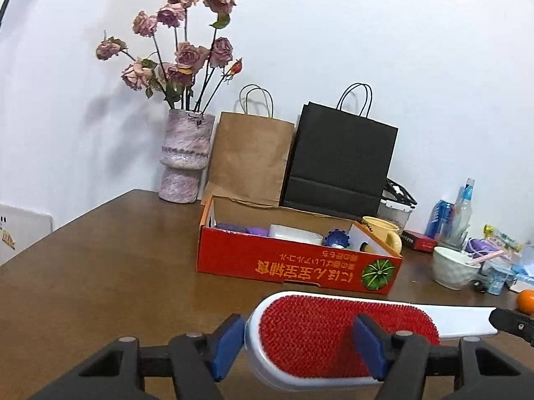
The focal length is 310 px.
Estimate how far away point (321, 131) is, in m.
0.750
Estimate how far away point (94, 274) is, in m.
0.347
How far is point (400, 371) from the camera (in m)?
0.077
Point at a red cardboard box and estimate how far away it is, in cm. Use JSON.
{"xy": [294, 264], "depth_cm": 46.2}
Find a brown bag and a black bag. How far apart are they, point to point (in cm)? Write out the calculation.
Brown bag: pixel (249, 158), depth: about 79.0 cm
Black bag: pixel (340, 162), depth: about 77.7 cm
Difference across the image: about 23.9 cm
Depth difference = 79.0 - 77.7 = 1.3 cm
Total distance = sqrt(difference across the image^2 + depth difference^2) = sqrt(23.9^2 + 1.3^2) = 23.9 cm
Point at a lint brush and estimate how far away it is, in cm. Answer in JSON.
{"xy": [314, 333], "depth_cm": 14.7}
